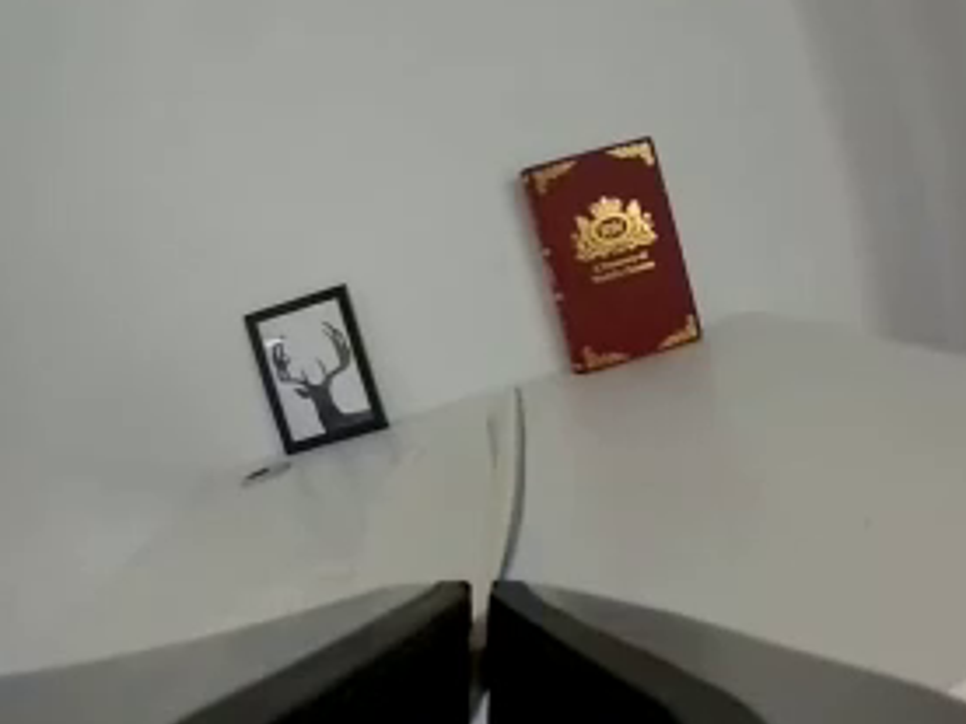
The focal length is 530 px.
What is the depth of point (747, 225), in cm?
68.6
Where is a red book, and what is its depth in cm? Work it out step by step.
Pixel: (600, 208)
Edge pixels: (552, 272), (677, 238)
Size in pixels = sqrt((677 - 552)**2 + (272 - 238)**2) = 130 px
Real size ~ 16.7 cm
Depth = focal length * real size / size in pixels = 530 * 16.7 / 130 = 68.1 cm
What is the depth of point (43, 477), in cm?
70.8
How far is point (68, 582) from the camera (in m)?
0.736
